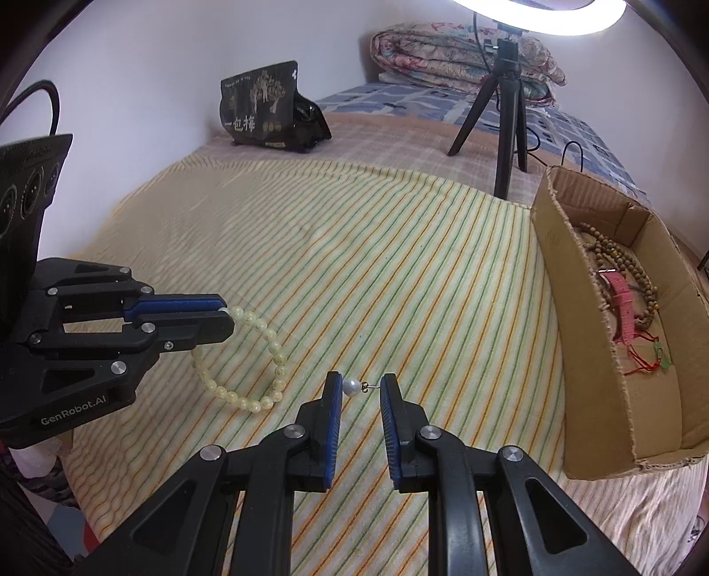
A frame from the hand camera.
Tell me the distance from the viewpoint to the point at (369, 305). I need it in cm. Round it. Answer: 18 cm.
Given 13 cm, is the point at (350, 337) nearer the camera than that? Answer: No.
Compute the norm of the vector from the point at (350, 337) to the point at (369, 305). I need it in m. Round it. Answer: 0.03 m.
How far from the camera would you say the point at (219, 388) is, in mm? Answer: 143 mm.
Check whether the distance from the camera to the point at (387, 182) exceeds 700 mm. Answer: No.
